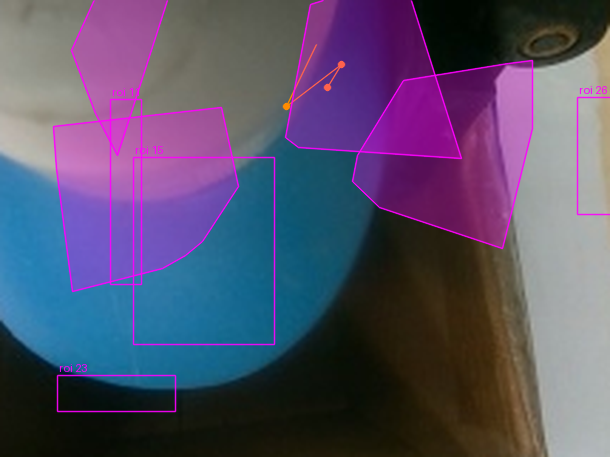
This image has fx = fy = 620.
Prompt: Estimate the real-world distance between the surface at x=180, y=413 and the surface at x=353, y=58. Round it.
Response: Approx. 8in.

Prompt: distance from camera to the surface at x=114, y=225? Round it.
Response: Approx. 3in.

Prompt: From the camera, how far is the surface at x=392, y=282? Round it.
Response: Approx. 6in.

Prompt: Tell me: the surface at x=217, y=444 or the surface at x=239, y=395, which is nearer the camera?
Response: The surface at x=217, y=444.

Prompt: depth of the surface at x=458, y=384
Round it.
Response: Approx. 5in.

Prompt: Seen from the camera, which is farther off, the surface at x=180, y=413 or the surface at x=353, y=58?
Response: The surface at x=180, y=413.

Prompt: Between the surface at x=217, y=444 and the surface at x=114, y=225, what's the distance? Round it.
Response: Approx. 6in.

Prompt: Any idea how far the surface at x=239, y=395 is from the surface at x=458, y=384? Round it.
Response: Approx. 6in.

